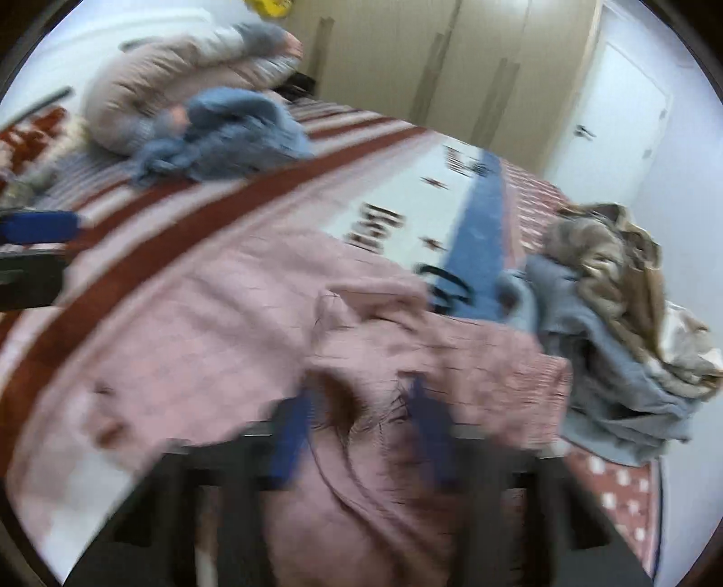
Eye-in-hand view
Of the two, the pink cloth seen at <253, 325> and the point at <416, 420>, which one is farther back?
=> The pink cloth seen at <253, 325>
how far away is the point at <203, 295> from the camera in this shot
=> 20 cm
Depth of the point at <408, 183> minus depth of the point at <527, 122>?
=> -78 cm
